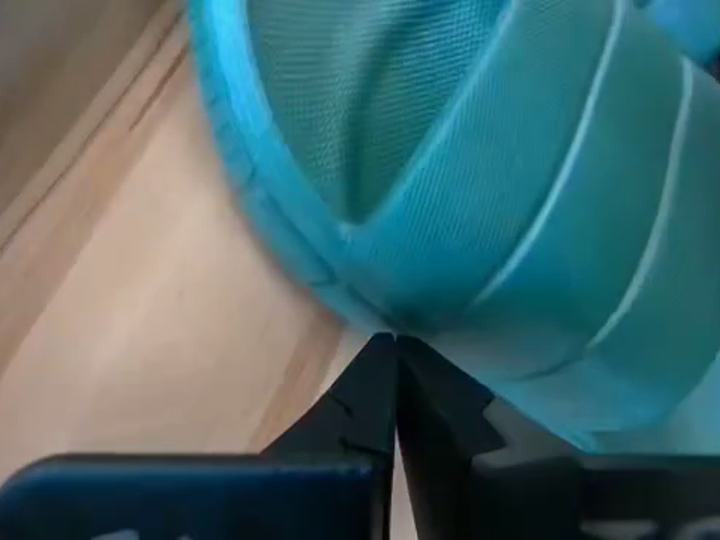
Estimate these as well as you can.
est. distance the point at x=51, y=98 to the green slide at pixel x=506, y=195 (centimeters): 9.5
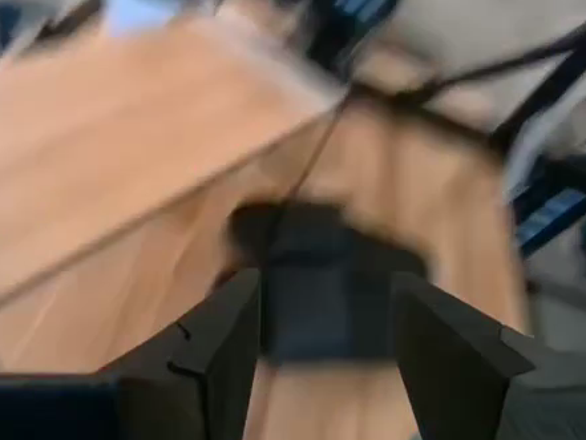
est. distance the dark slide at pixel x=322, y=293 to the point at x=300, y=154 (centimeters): 23.1
